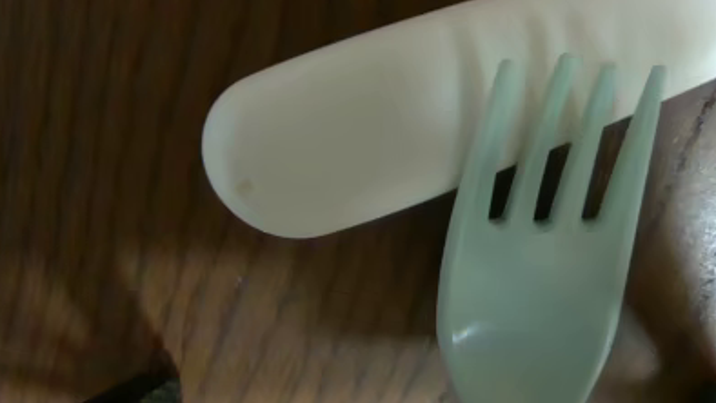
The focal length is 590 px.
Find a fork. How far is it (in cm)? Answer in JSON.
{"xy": [533, 273], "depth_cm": 7.9}
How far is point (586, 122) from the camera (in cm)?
7.0
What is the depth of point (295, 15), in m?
0.071
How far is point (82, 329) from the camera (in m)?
0.090
